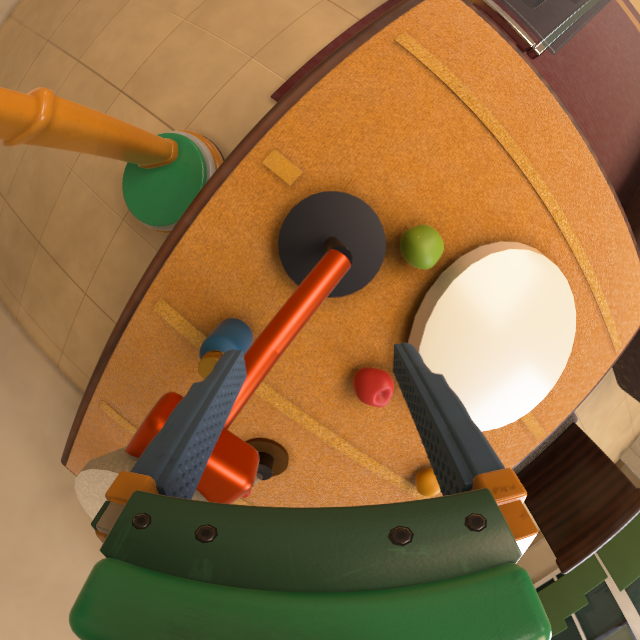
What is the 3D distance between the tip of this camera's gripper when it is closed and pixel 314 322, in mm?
361

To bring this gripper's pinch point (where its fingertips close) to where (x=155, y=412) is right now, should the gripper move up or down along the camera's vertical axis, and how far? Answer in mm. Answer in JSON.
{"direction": "down", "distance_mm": 45}

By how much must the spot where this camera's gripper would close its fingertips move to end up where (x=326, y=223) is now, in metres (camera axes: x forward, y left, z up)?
(0.282, -0.010, 0.165)

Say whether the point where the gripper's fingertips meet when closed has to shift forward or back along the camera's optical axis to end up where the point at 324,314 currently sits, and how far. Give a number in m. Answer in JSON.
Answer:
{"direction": "forward", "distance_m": 0.356}

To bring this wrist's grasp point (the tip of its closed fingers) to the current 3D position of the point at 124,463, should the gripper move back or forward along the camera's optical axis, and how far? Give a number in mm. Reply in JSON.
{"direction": "forward", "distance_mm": 20}

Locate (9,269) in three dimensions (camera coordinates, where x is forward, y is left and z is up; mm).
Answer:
(1202, 1875, 305)

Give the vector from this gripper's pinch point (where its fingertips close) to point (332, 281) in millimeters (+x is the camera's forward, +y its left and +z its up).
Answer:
(125, -13, 58)

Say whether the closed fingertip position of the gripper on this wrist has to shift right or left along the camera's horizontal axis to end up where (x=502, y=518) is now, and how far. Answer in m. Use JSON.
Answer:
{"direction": "right", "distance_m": 0.037}

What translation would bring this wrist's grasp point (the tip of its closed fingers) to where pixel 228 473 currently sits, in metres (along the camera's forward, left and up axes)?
(0.041, 0.068, -0.093)

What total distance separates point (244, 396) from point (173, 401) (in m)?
0.062

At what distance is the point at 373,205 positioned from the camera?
1.528ft

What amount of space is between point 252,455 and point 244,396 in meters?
0.051

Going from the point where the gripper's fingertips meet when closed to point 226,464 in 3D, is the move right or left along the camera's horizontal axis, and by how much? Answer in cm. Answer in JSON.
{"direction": "left", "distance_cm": 6.9}

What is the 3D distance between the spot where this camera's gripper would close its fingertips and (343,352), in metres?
0.383

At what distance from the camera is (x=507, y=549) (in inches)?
1.51

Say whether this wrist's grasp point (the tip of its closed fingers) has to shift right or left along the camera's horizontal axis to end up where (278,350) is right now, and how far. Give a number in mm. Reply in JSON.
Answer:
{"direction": "left", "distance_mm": 36}

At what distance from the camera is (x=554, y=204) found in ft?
1.477

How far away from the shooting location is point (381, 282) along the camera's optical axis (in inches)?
19.92

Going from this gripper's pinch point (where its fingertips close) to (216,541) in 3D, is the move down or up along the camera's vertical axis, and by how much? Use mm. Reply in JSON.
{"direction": "down", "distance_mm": 19}

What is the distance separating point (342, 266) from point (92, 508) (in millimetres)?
337
